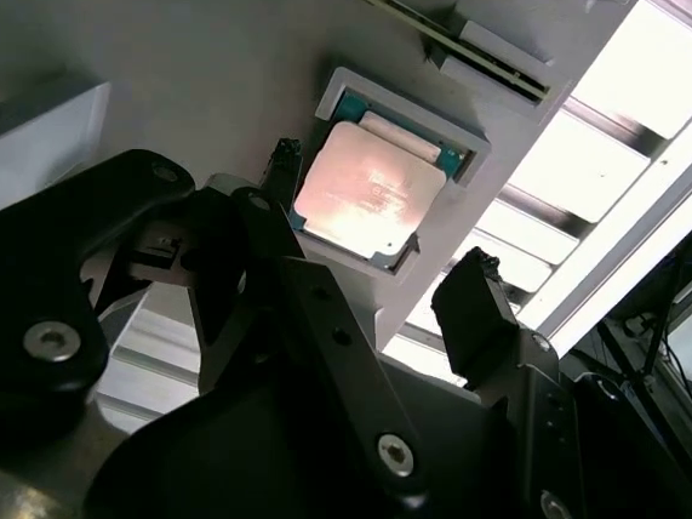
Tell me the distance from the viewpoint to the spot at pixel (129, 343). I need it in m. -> It's about 0.237m away.
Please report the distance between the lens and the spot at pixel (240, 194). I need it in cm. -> It's roughly 11.3cm from the lens.
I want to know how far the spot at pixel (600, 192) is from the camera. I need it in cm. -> Looks like 18.7cm.
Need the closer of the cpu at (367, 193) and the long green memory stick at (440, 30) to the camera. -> Looks like the long green memory stick.
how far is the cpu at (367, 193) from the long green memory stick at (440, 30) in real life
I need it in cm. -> 5.5cm or so.
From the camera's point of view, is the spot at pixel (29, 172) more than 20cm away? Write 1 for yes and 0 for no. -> 0
